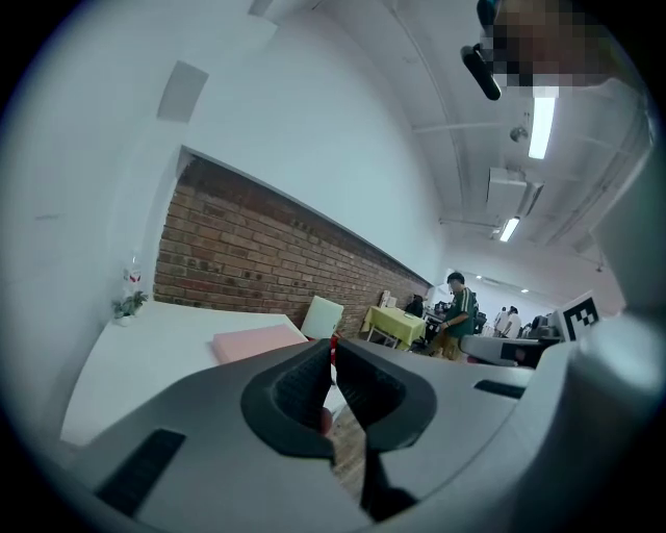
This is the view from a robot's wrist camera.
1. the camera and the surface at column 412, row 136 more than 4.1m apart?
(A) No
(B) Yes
(A)
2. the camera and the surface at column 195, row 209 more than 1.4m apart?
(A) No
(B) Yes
(A)
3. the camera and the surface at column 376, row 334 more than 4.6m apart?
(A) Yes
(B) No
(B)
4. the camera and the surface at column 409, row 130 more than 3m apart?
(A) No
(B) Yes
(A)
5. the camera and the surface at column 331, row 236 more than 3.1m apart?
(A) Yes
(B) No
(B)
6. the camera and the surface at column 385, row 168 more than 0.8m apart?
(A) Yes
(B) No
(A)
